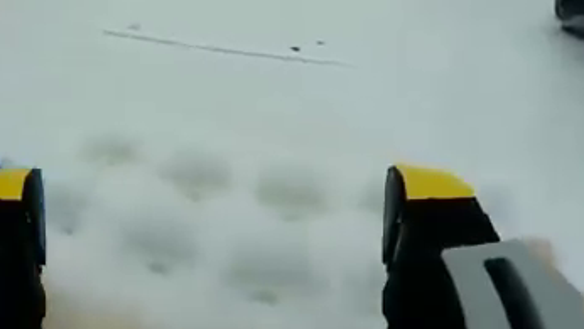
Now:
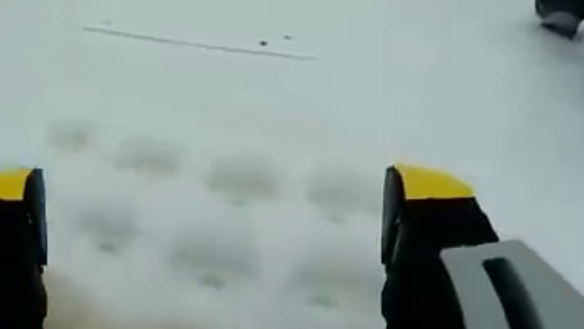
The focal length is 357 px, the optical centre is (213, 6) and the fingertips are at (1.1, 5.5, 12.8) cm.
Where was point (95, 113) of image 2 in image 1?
[118, 122]
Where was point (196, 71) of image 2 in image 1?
[221, 78]
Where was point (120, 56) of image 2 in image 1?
[143, 62]
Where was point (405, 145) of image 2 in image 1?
[426, 150]
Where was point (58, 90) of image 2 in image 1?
[82, 98]
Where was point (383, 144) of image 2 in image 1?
[401, 147]
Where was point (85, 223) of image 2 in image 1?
[109, 235]
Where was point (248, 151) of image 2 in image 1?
[269, 156]
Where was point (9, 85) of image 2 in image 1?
[32, 93]
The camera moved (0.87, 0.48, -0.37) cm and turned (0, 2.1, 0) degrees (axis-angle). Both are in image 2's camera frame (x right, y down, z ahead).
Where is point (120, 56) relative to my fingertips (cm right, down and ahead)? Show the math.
In image 1: (143, 62)
Lens distortion: small
With the camera's turn undone = (143, 62) rotated by (0, -2.1, 0) degrees = (129, 62)
Disparity in x = 129 − 120 = 9 px, too small to triangulate
Estimated depth ≈ 35.9 cm
Right of the camera ≈ -9.6 cm
Down from the camera ≈ 5.2 cm
From the fingertips = (right, down, depth) − fingertips = (-9.6, 5.2, 35.9) − (1.1, 5.5, 12.8) = (-10.7, -0.3, 23.1) cm
Between the fingers? no
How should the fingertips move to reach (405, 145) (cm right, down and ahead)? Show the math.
In image 1: (426, 150)
Lens distortion: too large to triangulate
Estimated depth ≈ 21.8 cm
Right of the camera ≈ 14.0 cm
Down from the camera ≈ 10.2 cm
From the fingertips = (right, down, depth) − fingertips = (14.0, 10.2, 21.8) − (1.1, 5.5, 12.8) = (12.9, 4.7, 9.0) cm
Between the fingers? no
